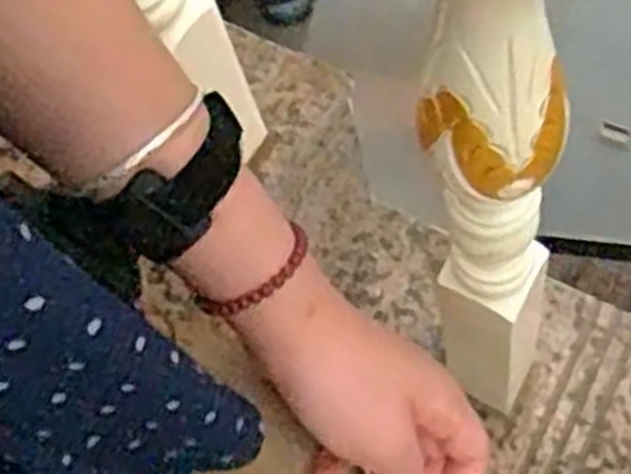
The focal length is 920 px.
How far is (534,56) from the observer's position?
0.922ft

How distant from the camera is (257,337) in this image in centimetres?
40.3

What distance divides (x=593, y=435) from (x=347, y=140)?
248mm

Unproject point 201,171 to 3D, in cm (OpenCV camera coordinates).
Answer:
(-4.3, -2.6, 36.2)

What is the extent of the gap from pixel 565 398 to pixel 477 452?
0.603ft

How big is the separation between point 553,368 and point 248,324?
0.296m

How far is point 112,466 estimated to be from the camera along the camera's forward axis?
1.175ft

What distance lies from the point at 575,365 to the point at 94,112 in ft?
1.342

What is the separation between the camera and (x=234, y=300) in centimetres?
38.5

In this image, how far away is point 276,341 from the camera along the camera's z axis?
0.401 meters

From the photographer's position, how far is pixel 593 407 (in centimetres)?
60.8

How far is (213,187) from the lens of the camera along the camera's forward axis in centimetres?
36.5

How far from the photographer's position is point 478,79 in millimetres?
287

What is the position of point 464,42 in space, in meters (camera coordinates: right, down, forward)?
(0.045, -0.059, 0.274)

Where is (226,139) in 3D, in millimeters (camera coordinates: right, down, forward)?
(-35, -40, 375)

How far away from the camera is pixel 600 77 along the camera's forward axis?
221.6 centimetres
